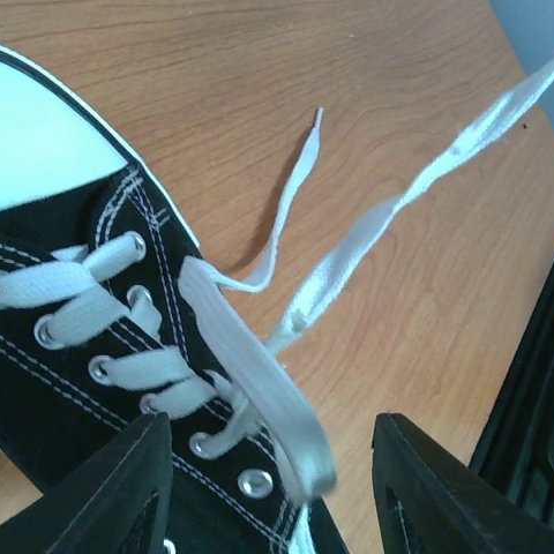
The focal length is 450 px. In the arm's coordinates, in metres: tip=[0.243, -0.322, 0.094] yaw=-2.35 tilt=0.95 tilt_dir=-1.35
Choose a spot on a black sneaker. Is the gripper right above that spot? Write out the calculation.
Black sneaker: at (68, 312)
Going straight down, the gripper lands at: (273, 441)
Error right in the picture: about -0.037 m
Error up in the picture: about 0.030 m
Picture right, in the arm's axes = (cos(yaw), sin(yaw)) = (cos(-2.35), sin(-2.35)) = (-0.703, -0.711)
Picture up, in the arm's axes = (-sin(yaw), cos(yaw)) = (0.711, -0.703)
Move = error right * picture right + error up * picture up = -0.037 * (-0.703, -0.711) + 0.030 * (0.711, -0.703) = (0.047, 0.005) m
New position = tip + move = (0.243, -0.322) + (0.047, 0.005) = (0.290, -0.317) m
Distance to move = sqrt(0.047^2 + 0.005^2) = 0.047 m
Lined up (within 0.02 m)? 0.047 >= 0.02, so no
